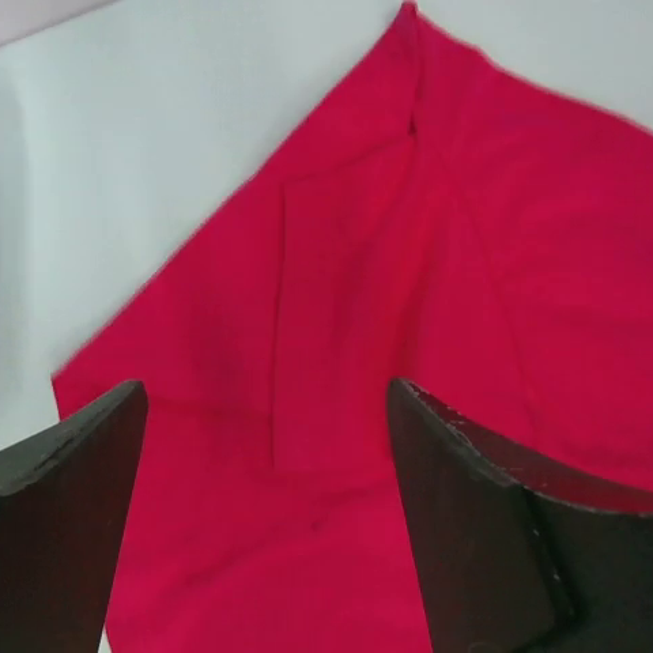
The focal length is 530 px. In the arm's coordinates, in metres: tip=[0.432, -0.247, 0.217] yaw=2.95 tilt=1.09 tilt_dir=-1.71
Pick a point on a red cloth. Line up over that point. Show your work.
Red cloth: at (460, 230)
Where the gripper would land: (302, 414)
Offset right in the picture ~ 0.108 m
Offset up in the picture ~ 0.120 m
Picture right, in the arm's axes = (cos(yaw), sin(yaw)) = (cos(2.95), sin(2.95)) = (-0.982, 0.190)
Picture up, in the arm's axes = (-sin(yaw), cos(yaw)) = (-0.190, -0.982)
Move = offset right * picture right + offset up * picture up = 0.108 * (-0.982, 0.190) + 0.120 * (-0.190, -0.982) = (-0.129, -0.097) m
Goal = tip + move = (0.432, -0.247) + (-0.129, -0.097) = (0.303, -0.344) m
Distance to move = sqrt((-0.129)**2 + (-0.097)**2) = 0.161 m
Lined up before the move (within 0.02 m)? 0.161 >= 0.02, so no
